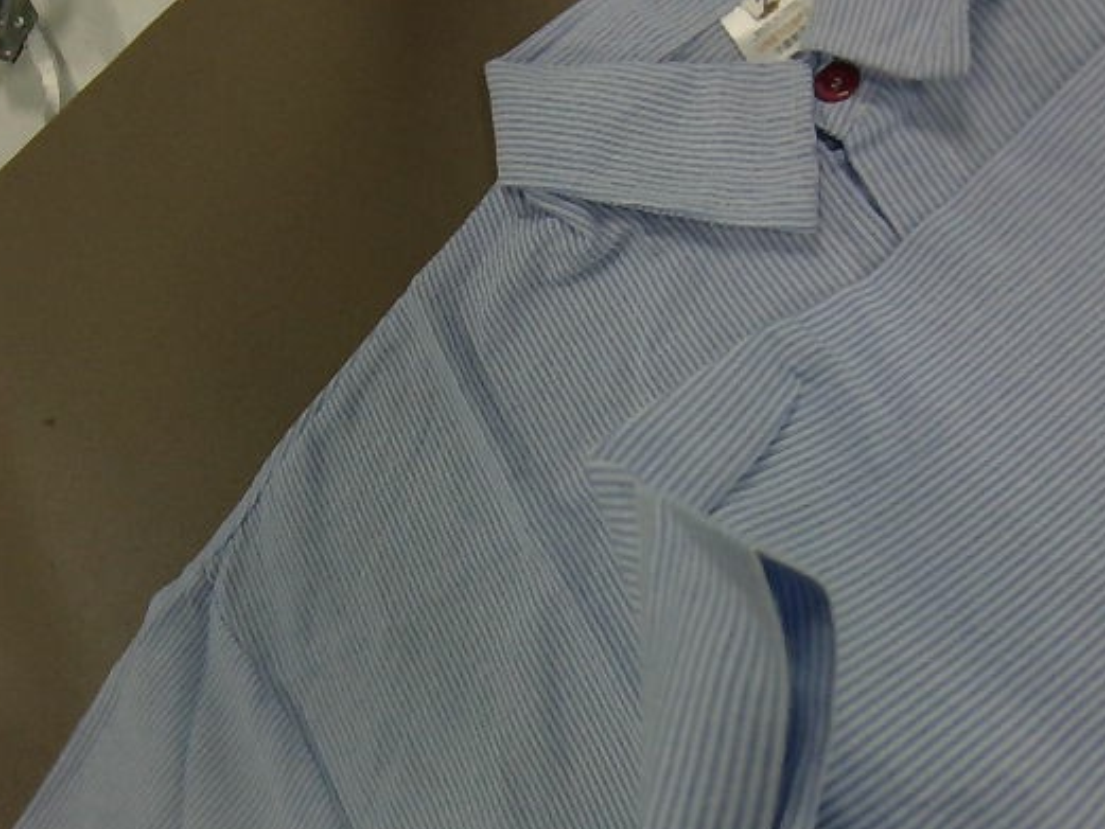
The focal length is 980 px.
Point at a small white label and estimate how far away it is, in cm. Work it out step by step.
Pixel: (768, 39)
Edge pixels: (726, 28), (802, 28)
Span in pixels = 802 - 726 = 76 px
True span ≈ 2.4 cm
Depth = focal length × true span / span in pixels = 980 × 2.4 / 76 = 30.9 cm
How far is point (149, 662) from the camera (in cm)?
36.2
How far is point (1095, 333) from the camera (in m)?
0.256
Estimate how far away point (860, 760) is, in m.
0.250
